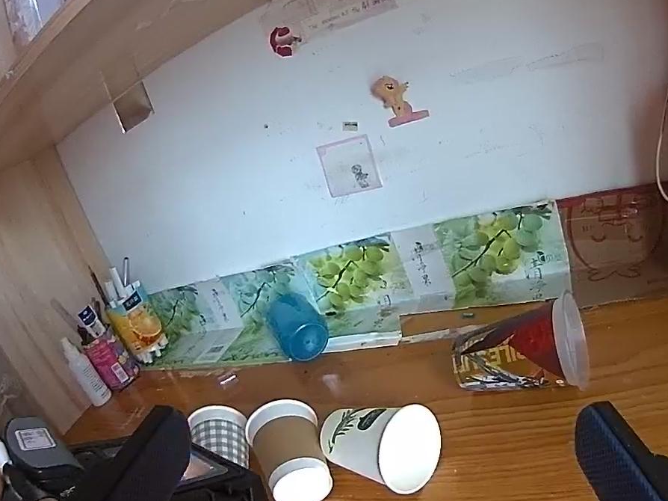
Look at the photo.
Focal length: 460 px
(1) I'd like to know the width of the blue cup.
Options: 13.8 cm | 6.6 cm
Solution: 6.6 cm
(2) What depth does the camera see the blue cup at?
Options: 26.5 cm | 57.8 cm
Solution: 57.8 cm
